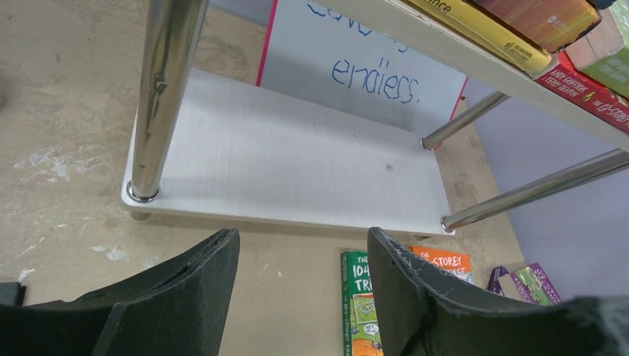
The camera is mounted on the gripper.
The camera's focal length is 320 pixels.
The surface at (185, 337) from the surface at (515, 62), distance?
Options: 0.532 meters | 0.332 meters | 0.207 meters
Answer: 0.207 meters
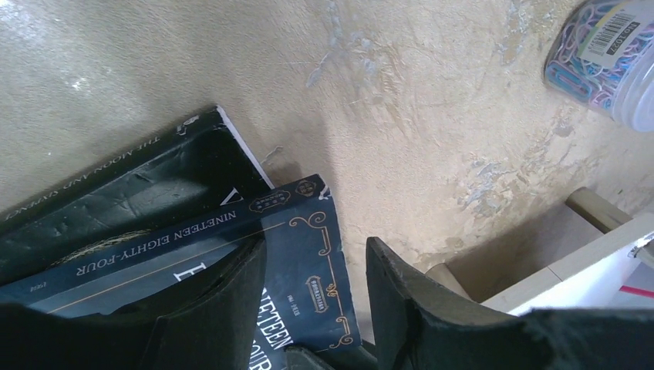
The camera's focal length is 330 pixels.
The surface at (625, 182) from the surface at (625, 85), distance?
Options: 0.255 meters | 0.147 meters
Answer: 0.255 meters
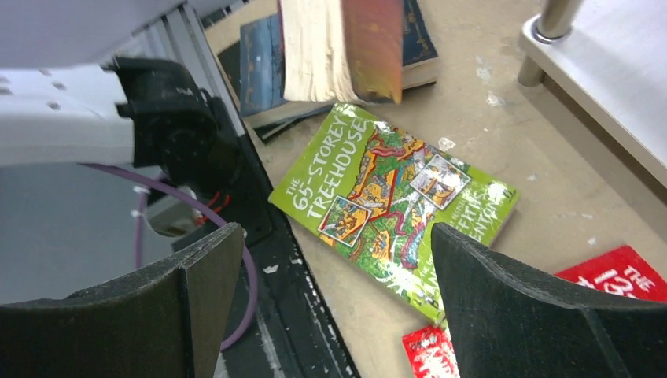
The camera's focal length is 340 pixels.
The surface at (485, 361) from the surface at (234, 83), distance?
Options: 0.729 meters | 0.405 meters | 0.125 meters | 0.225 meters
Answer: 0.405 meters
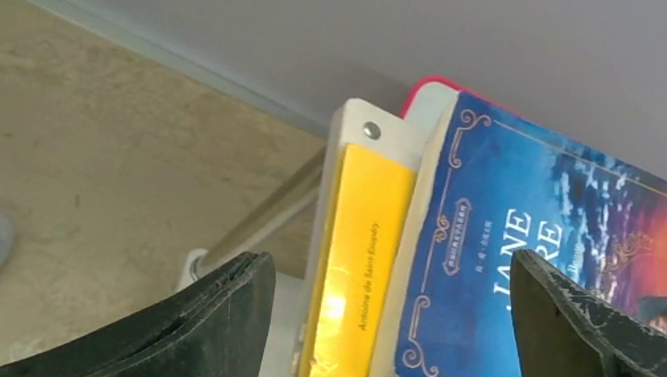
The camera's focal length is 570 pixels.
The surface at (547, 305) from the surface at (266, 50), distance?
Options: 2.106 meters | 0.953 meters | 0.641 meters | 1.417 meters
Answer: 0.641 meters
